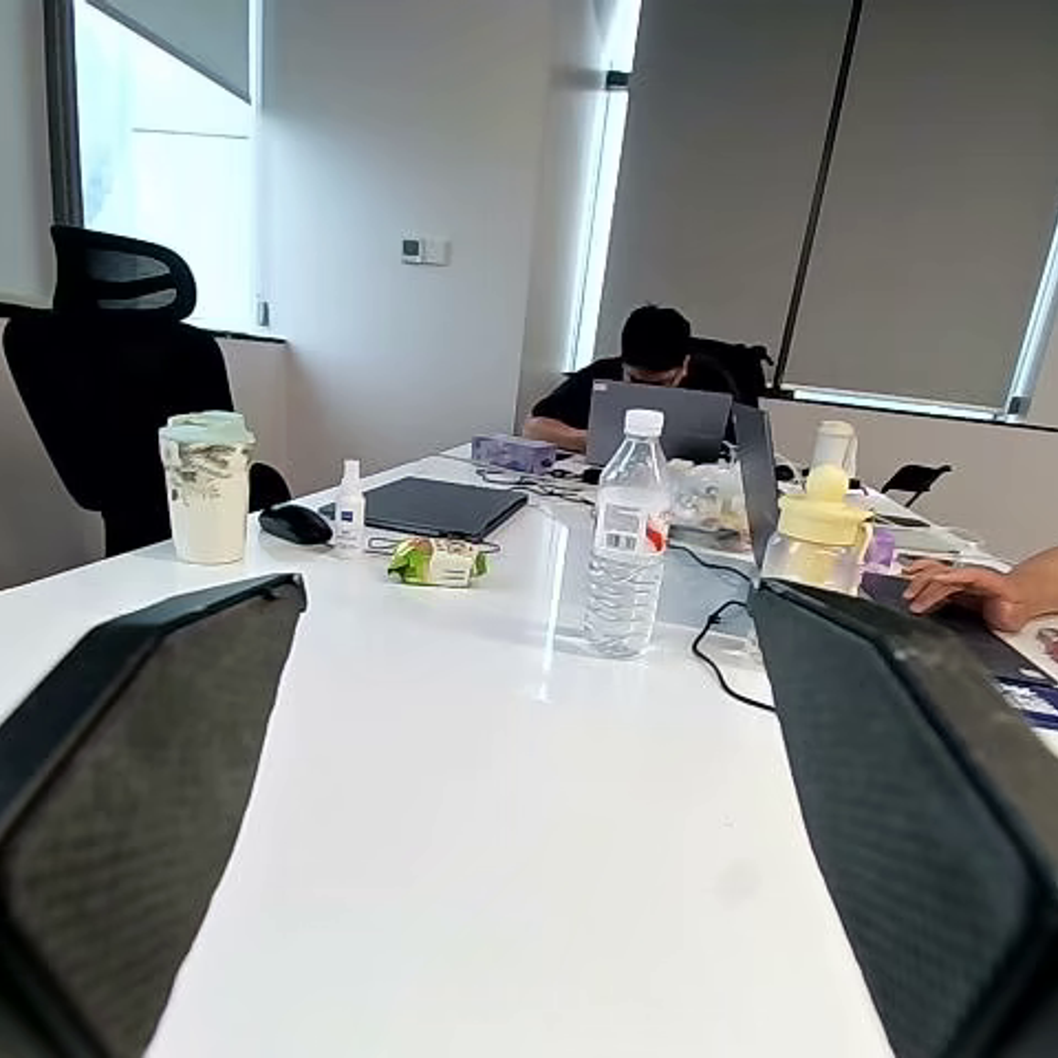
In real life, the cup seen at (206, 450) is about 0.159 m long.
